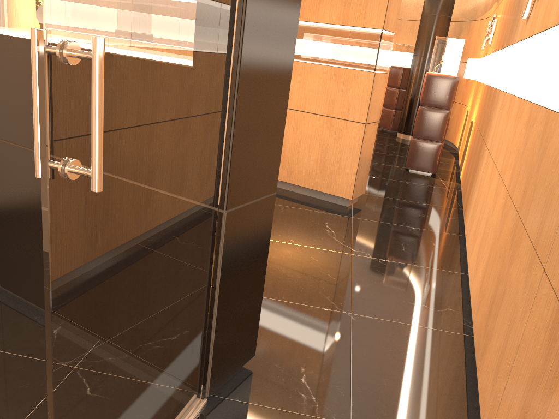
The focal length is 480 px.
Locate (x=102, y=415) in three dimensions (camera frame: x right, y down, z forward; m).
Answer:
(-0.51, 0.60, 1.40)

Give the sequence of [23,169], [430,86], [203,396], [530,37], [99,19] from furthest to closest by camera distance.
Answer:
[430,86] → [530,37] → [23,169] → [203,396] → [99,19]

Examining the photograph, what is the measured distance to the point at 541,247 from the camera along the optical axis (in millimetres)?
1817

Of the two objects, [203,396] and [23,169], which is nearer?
[203,396]

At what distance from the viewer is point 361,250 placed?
13.7 ft

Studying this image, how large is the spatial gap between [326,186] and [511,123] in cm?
235

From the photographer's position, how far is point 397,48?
1128 centimetres

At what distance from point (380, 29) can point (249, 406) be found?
3.82 m

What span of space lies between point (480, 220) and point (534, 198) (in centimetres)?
170

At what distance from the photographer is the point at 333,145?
5212 mm

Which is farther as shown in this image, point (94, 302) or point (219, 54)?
point (219, 54)

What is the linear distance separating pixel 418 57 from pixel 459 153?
2.60 metres

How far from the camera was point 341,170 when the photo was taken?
5230mm

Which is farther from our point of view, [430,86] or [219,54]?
[430,86]

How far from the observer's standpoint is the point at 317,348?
8.88 ft

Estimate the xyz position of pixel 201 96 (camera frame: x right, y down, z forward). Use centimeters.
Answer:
(-25, -36, 155)

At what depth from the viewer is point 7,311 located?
267 cm

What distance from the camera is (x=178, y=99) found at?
142cm

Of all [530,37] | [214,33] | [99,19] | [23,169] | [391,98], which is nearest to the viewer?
[99,19]

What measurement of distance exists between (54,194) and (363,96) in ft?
14.0

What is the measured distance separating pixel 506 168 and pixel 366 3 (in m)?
2.49

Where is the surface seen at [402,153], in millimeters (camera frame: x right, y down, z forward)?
(2285, -1038, 8984)

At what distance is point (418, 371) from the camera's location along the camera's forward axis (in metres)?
2.63
